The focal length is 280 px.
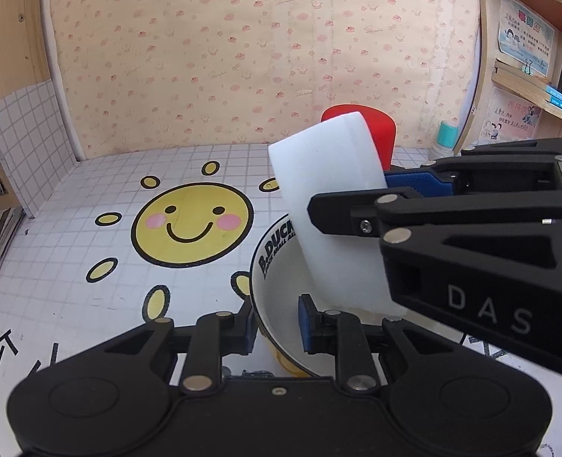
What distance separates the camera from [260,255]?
0.452 feet

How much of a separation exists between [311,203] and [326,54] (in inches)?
10.22

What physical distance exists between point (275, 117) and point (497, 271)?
353mm

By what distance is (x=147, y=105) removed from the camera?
1.047ft

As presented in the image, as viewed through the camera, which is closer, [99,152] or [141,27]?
[141,27]

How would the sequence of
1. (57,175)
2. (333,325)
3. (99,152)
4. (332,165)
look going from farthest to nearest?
(99,152)
(57,175)
(332,165)
(333,325)

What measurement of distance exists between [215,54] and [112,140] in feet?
0.659

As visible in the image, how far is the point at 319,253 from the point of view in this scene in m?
0.146

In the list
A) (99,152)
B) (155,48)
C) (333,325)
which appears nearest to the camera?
(333,325)

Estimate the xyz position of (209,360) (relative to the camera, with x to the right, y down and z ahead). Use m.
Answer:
(-0.019, 0.035, 0.067)

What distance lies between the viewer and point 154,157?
1.146 ft

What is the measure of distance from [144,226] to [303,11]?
29.5 centimetres

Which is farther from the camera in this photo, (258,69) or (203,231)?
(258,69)

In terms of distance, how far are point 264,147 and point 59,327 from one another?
317mm

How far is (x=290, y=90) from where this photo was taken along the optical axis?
0.324 metres

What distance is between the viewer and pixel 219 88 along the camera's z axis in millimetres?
317

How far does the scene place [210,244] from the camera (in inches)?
9.15

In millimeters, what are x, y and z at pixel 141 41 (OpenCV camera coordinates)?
(-170, -232, 252)

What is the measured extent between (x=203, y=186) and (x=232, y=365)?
199 millimetres

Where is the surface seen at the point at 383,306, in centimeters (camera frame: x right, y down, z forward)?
(5.2, 4.0, 13.2)

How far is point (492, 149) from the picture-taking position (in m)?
0.094

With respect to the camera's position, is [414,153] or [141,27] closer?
[141,27]

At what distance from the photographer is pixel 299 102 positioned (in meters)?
0.336
